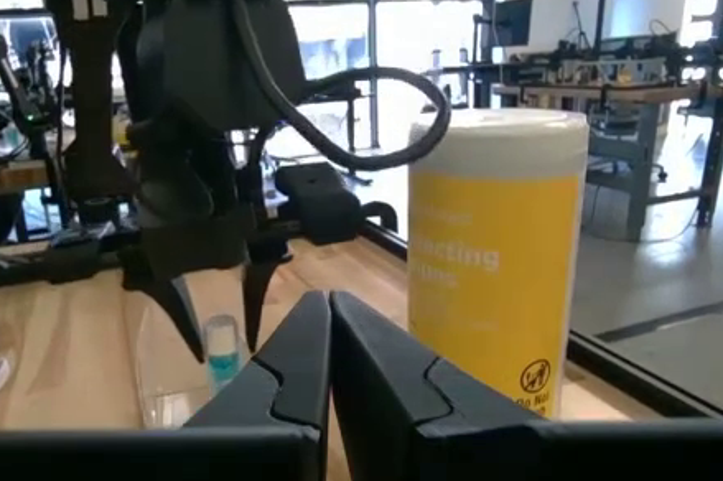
The white cap at column 219, row 346 within 50 centimetres of the fingers' ends? Format: JSON
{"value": true}

Sideways adjustment for the white lid at column 506, row 147? Report lengths in centimeters. Format: JSON Use signs: + is right.
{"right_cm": 10.8}

Tell me how far into the scene the white lid at column 506, row 147 sits, measured from the camera. Report lengths in centimeters. Format: JSON
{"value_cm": 28.8}

